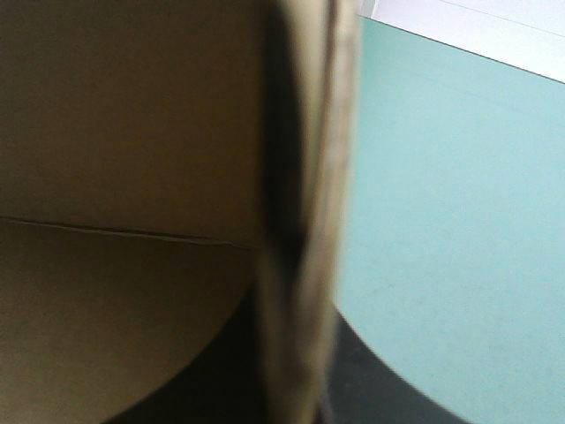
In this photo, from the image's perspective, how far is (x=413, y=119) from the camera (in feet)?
1.046

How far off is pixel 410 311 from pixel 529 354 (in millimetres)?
61

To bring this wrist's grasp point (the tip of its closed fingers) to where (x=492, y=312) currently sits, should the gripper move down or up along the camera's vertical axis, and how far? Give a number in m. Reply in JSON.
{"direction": "down", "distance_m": 0.032}

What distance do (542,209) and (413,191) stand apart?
81 mm

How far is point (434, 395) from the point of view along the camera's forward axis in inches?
8.18

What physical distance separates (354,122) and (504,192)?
10.8cm

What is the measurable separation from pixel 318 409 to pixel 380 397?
1.0 centimetres

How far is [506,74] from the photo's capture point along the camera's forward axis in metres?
0.360

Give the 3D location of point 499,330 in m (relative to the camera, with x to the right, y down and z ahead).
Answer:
(0.113, 0.072, 0.229)

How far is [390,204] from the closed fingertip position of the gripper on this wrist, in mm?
166

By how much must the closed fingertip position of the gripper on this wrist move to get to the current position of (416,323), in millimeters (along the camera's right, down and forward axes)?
(68, 36, 105)

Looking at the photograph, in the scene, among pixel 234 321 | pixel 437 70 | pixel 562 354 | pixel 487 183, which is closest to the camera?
pixel 234 321

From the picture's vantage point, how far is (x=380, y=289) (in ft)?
0.779

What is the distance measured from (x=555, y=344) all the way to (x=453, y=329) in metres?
0.053

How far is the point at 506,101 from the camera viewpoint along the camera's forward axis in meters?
0.339

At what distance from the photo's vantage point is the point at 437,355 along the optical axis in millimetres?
219

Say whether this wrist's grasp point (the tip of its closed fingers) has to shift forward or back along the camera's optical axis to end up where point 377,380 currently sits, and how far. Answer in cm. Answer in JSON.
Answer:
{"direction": "back", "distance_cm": 5.1}

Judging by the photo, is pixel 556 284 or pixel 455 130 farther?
pixel 455 130

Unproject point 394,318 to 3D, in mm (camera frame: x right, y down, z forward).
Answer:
(59, 66, 228)

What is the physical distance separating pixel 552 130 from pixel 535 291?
5.53 inches

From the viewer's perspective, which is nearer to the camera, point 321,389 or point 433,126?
point 321,389

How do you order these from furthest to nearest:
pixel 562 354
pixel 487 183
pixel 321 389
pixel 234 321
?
pixel 487 183 > pixel 562 354 > pixel 234 321 > pixel 321 389

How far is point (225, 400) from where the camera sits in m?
0.064

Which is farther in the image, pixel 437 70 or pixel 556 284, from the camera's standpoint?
pixel 437 70

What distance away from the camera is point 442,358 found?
21.8 centimetres

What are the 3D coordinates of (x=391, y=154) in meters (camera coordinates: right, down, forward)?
(0.075, -0.025, 0.297)

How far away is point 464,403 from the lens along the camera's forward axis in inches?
8.13
